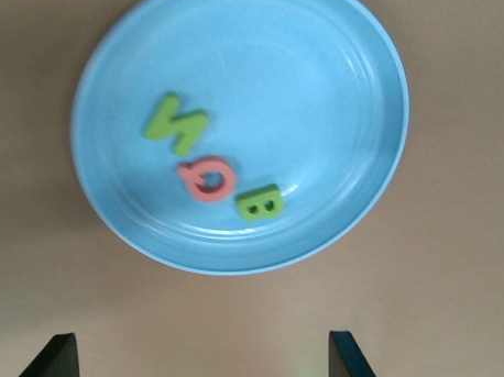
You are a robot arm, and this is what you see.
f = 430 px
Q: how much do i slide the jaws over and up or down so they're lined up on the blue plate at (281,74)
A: Shift 4.1 cm right and 11.5 cm up.
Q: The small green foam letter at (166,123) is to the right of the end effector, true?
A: no
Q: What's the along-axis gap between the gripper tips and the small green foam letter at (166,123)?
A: That'd be 9.8 cm.
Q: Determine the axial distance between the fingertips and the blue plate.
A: 10.2 cm ahead.
